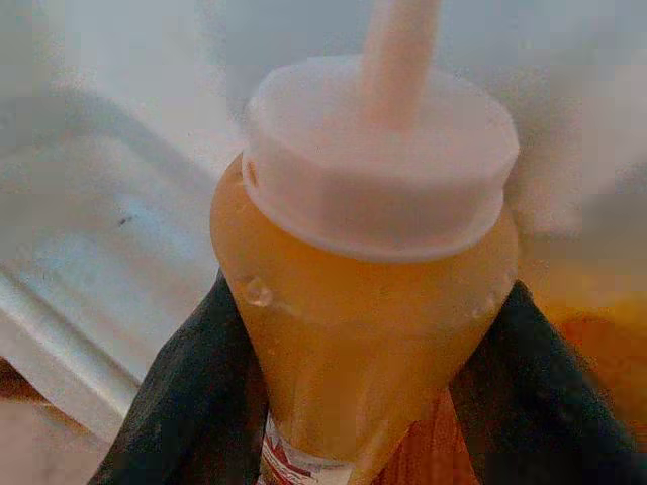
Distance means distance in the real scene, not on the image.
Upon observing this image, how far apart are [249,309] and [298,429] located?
2.8 cm

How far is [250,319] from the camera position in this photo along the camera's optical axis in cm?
6.2

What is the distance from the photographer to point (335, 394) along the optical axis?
0.063m

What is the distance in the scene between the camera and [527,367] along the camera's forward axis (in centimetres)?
6.1

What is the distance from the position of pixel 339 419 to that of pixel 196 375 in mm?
25

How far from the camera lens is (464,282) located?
6.3 centimetres

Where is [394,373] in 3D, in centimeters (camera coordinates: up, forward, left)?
(-2.0, 6.0, -1.1)

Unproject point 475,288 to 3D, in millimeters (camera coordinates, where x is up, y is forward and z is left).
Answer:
(-8, 63, -24)

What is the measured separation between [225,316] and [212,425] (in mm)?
16

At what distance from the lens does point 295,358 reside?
0.063 meters

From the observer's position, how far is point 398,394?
63 mm

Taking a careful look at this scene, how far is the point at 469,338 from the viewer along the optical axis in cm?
6.2

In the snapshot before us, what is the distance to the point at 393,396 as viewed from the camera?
6.3 cm

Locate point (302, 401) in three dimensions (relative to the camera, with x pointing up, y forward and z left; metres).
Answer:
(-0.027, 0.067, 0.003)

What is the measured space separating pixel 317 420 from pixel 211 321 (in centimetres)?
2.5

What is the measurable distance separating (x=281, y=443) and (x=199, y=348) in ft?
0.111

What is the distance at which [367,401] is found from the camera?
2.49 inches

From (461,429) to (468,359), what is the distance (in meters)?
0.020
